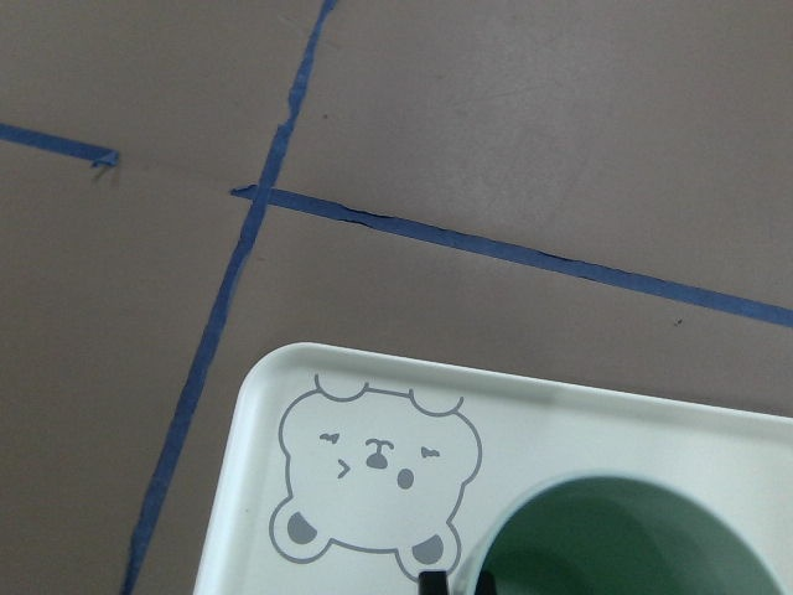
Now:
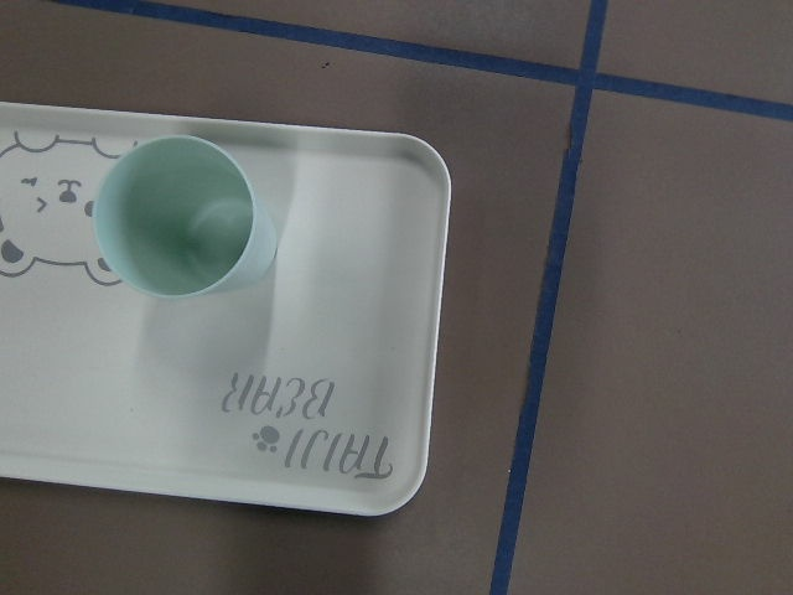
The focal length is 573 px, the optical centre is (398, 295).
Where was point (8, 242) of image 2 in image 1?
[298, 515]
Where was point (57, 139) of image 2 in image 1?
[366, 388]
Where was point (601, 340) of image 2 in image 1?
out of view
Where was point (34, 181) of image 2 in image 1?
[335, 438]
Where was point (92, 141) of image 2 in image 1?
[409, 394]
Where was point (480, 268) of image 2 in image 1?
out of view
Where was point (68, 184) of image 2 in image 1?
[378, 444]
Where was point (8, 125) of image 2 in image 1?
[307, 367]
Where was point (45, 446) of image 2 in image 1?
out of view
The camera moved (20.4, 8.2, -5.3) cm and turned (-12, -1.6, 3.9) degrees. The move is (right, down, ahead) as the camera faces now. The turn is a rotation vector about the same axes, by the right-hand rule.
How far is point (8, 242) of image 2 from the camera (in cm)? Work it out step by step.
Same point in image 1: (298, 515)
Lens distortion: small
With the camera's turn undone = (298, 515) rotated by (12, 1.6, -3.9) degrees = (330, 391)
Parallax in x = 330 - 8 = 322 px
Pixels from centre = 330 - 398 = -68 px
Depth = (focal length × move right - pixels from centre × move ahead) / parallax = (573 × 20.4 - (-68) × (-5.3)) / 322 = (11689.2 - 360.4) / 322 = 11328.8 / 322 = 35.2 cm
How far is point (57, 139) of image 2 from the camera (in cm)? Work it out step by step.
Same point in image 1: (366, 388)
Lens distortion: small
With the camera's turn undone = (366, 388) rotated by (12, 1.6, -3.9) degrees = (385, 269)
Parallax in x = 385 - 57 = 328 px
Pixels from centre = 385 - 398 = -13 px
Depth = (focal length × move right - pixels from centre × move ahead) / parallax = (573 × 20.4 - (-13) × (-5.3)) / 328 = (11689.2 - 68.9) / 328 = 11620.3 / 328 = 35.4 cm
